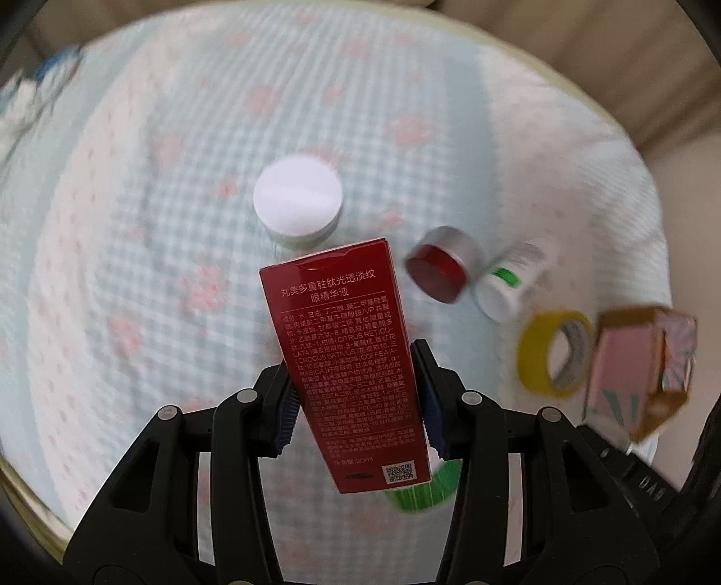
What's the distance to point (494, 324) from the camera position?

10 inches

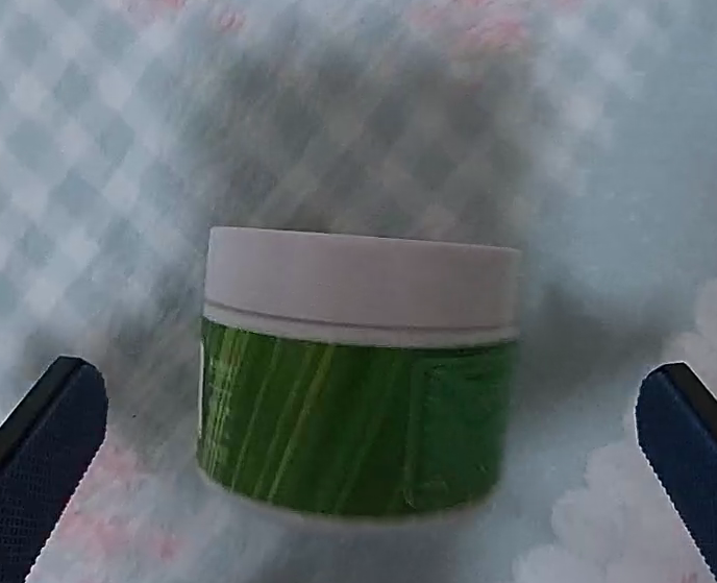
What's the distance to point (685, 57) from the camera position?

7 inches

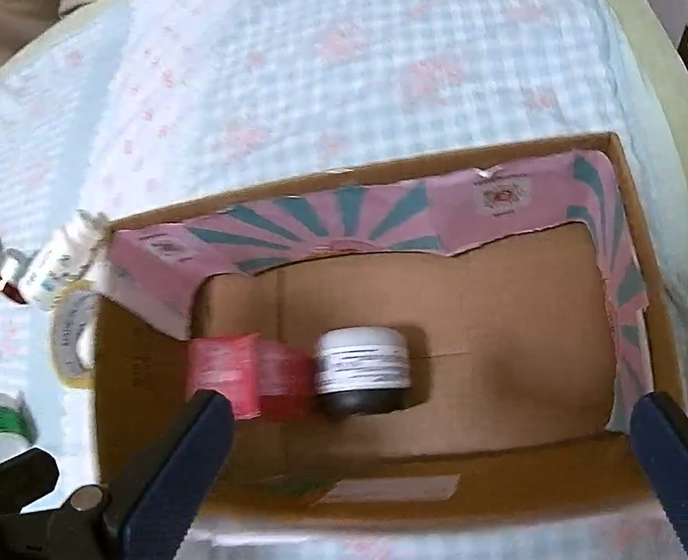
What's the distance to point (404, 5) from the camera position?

15 inches

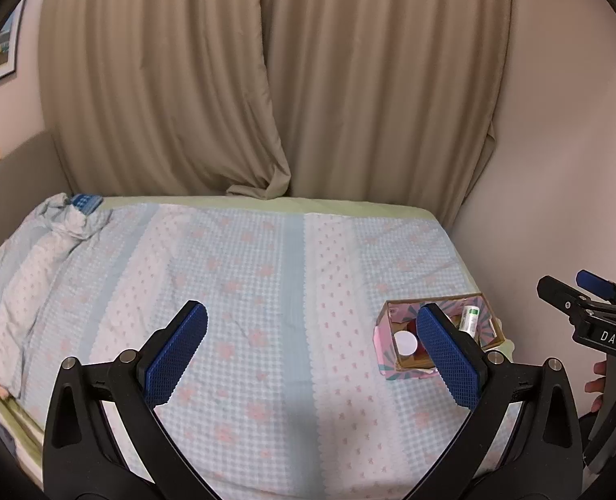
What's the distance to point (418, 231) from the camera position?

35 inches

